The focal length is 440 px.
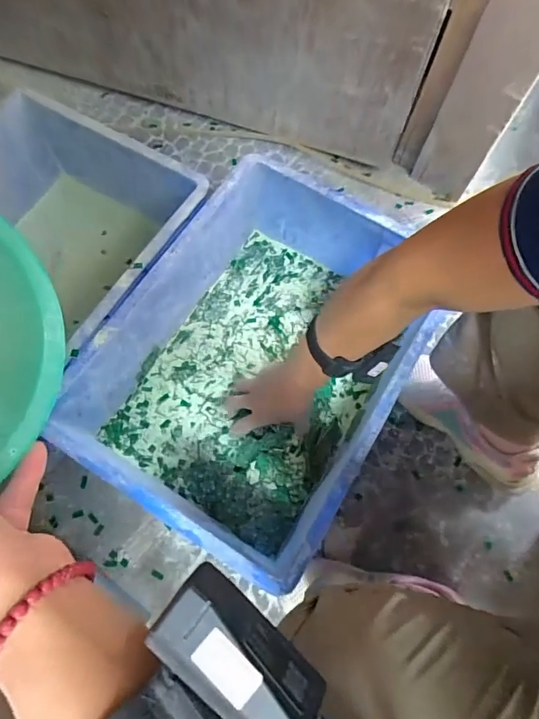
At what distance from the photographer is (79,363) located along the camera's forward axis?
20.91 inches

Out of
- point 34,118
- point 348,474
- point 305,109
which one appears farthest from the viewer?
point 305,109

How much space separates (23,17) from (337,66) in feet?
2.087

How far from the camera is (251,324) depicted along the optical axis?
2.364ft

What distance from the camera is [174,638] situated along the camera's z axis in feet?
0.547

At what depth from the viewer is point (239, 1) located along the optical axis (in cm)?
66.7

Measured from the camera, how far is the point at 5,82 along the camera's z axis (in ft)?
3.008

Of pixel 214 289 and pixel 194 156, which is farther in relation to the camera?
pixel 194 156

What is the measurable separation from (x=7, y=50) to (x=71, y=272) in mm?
578

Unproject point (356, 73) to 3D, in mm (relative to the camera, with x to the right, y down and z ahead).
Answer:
(133, -438, 680)

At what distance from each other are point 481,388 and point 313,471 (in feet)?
0.819

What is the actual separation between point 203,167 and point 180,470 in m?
0.567

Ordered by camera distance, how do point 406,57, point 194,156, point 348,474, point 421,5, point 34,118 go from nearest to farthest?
point 348,474 → point 421,5 → point 406,57 → point 34,118 → point 194,156

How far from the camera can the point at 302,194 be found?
646mm

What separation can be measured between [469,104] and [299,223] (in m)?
0.302

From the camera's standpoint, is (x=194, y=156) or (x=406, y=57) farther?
(x=194, y=156)

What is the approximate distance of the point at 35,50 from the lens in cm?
89.9

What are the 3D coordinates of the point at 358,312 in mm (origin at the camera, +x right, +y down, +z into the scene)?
(81, -42, 404)

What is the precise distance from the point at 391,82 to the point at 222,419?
0.565 m

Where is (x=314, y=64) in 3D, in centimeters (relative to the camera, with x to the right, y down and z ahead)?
(7.0, -46.2, 69.6)

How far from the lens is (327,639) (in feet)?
0.793

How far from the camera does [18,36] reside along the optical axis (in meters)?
0.889
